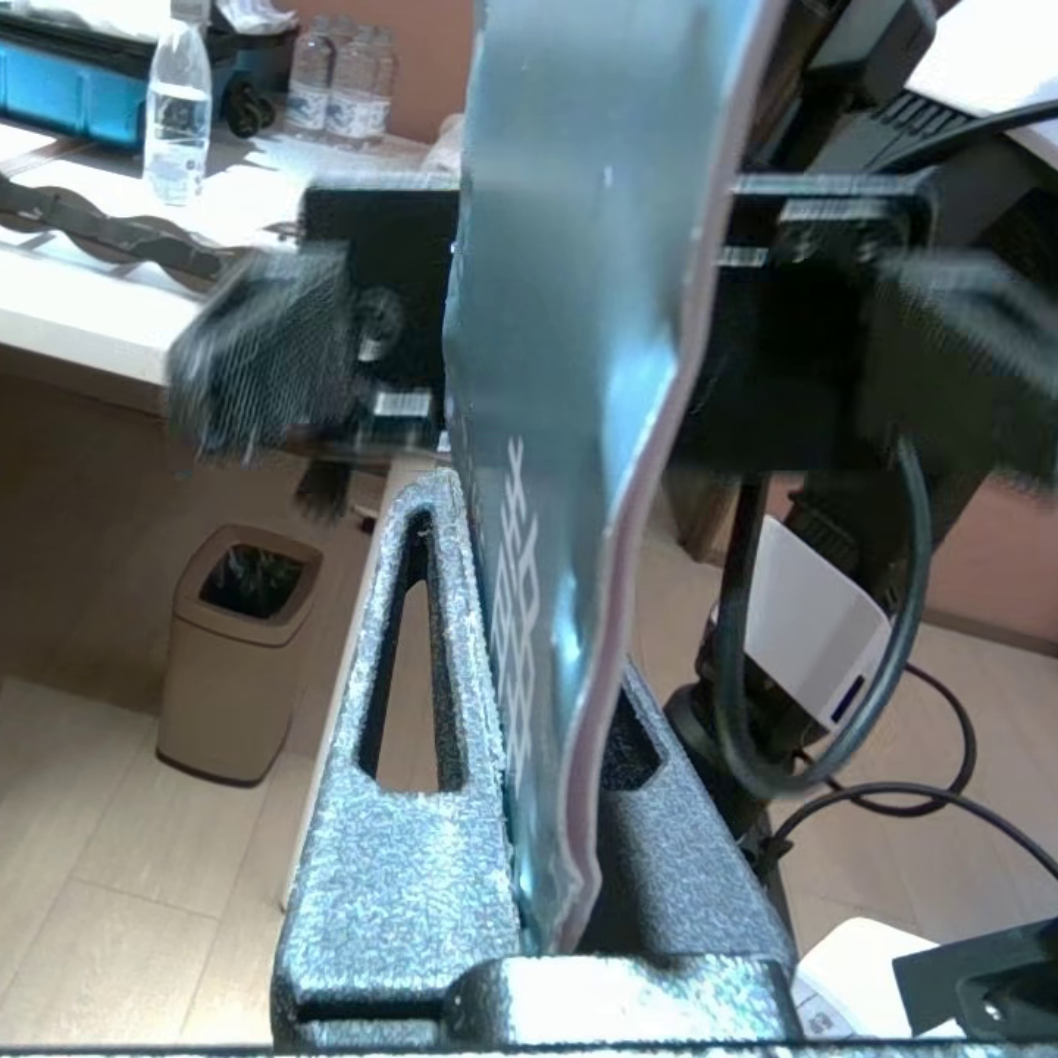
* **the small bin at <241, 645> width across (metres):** 0.177
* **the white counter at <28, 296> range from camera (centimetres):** 79.4
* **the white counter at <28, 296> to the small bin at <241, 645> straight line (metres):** 0.537
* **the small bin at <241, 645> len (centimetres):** 35.7
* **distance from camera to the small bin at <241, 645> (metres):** 1.199
